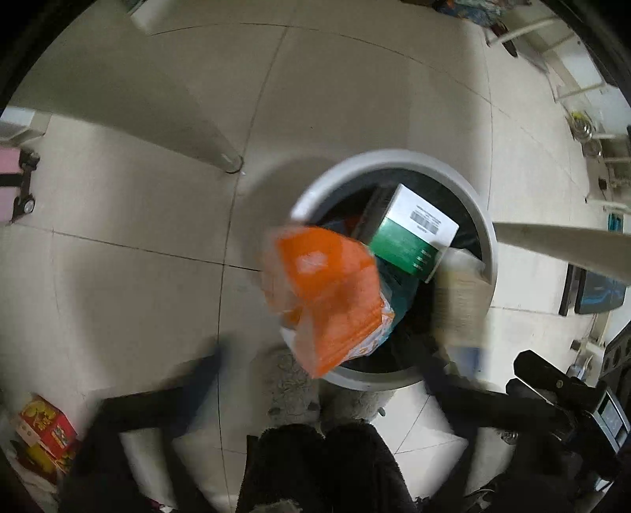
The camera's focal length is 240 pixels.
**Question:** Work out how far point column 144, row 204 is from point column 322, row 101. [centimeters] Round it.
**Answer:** 42 centimeters

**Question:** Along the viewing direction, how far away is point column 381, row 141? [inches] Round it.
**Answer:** 17 inches

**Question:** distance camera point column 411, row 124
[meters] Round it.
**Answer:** 0.43 meters

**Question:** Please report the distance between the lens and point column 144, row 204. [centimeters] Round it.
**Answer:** 40 centimeters

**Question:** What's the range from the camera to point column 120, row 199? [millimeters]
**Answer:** 381 millimeters

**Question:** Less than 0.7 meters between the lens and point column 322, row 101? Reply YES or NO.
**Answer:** YES

